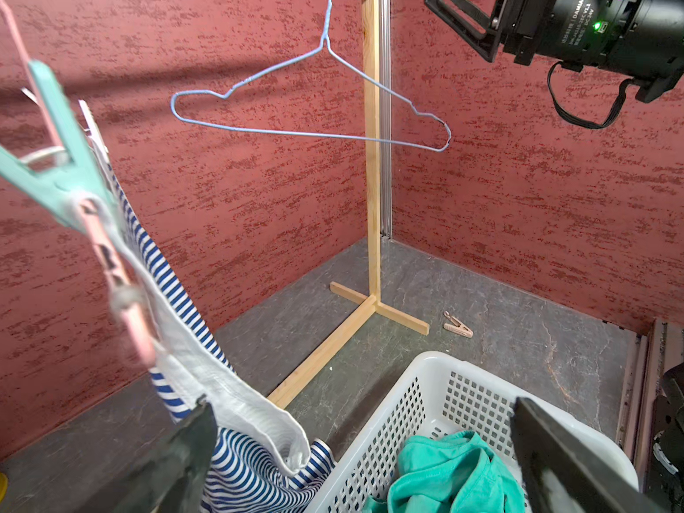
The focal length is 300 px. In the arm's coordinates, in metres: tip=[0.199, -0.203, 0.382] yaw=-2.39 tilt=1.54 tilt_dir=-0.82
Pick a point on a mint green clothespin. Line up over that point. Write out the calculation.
Mint green clothespin: pixel (63, 185)
Spot straight below the gripper: below the picture
Error right in the picture ≈ -0.101 m
Error up in the picture ≈ 0.040 m
Picture right, in the arm's axes = (cos(yaw), sin(yaw)) = (cos(-2.39), sin(-2.39)) = (-0.731, -0.683)
Picture up, in the arm's axes = (-sin(yaw), cos(yaw)) = (0.683, -0.731)
Move = error right × picture right + error up × picture up = -0.101 × (-0.731, -0.683) + 0.040 × (0.683, -0.731) = (0.101, 0.040) m
New position = tip + move = (0.199, -0.203) + (0.101, 0.040) = (0.300, -0.163) m
Distance to move = √(0.101² + 0.040²) = 0.109 m
Lined up before moving (within 0.02 m)? 0.109 ≥ 0.02, so no
